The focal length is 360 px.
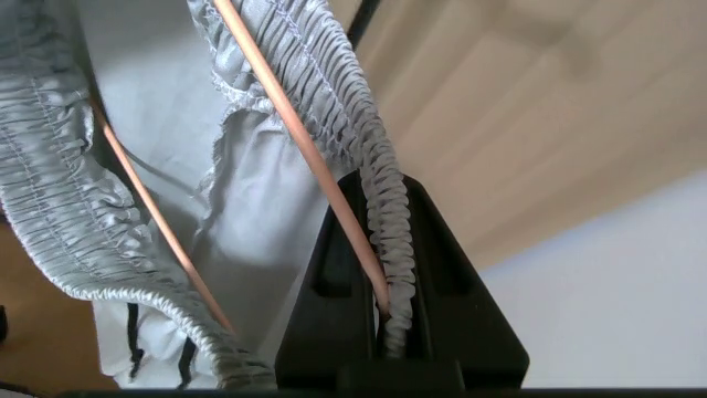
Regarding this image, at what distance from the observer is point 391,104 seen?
0.93 metres
